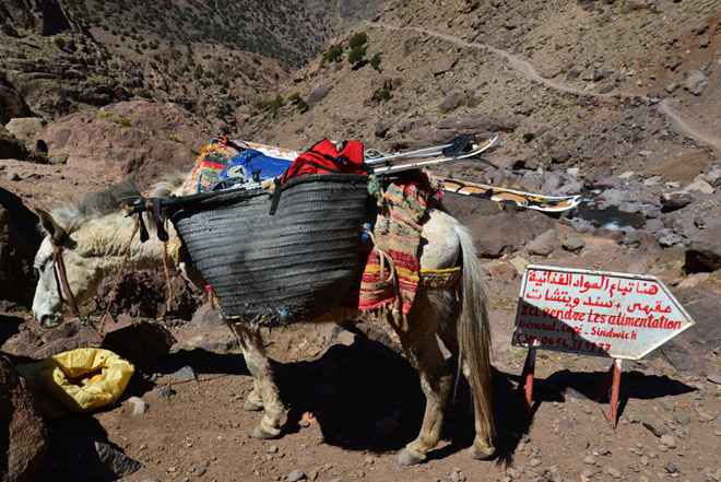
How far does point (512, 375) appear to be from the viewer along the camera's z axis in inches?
183

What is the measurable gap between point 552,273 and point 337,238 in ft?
6.65

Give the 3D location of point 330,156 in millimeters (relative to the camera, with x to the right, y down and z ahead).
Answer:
(-194, -543, 2930)

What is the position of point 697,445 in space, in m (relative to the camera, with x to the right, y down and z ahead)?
(2.49, 1.51, 3.35)

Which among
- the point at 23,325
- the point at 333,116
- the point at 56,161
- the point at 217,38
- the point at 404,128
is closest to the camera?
the point at 23,325

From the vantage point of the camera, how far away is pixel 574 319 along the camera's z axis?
379 centimetres

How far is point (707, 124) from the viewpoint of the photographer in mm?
16344

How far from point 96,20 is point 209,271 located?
2321 inches

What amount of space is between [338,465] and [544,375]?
7.55 ft

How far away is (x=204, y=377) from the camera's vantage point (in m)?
4.38

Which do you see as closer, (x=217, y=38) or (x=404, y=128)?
(x=404, y=128)

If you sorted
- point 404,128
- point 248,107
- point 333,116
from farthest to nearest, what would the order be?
point 248,107 → point 333,116 → point 404,128

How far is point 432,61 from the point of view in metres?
32.9

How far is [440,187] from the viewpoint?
345cm

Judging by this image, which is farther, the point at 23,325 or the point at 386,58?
the point at 386,58

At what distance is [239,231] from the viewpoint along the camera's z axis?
2818mm

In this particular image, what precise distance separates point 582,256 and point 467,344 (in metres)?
6.32

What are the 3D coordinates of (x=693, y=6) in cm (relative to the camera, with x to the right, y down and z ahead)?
(1583, -1118, 2161)

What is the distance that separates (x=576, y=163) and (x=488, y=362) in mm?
17295

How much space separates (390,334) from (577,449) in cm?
263

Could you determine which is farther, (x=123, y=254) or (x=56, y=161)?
(x=56, y=161)

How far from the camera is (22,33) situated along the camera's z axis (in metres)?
30.8

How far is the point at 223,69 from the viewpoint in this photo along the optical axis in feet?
174
